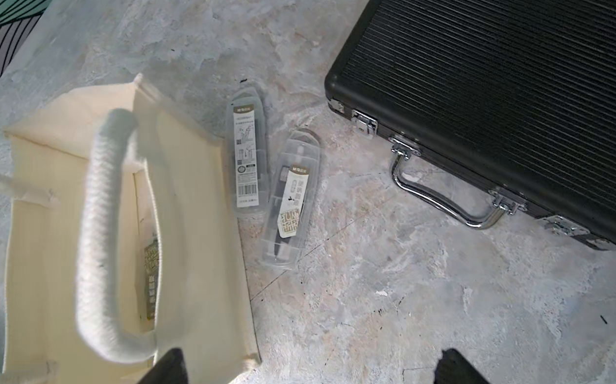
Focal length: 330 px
How much further from the camera does the surface at 341,20 appear to be than the surface at 560,325?
about 94 mm
Verify: the surface at 570,22 has smaller depth from the camera than the surface at 0,69. Answer yes or no.
yes
Based on this photo, what's the distance between the surface at 361,231 and the surface at 0,69?
about 605 mm
The surface at 361,231 is how far from the camera?
about 354 mm
If you measured from the camera, would the surface at 50,358 or the surface at 341,324 be closer?
the surface at 50,358
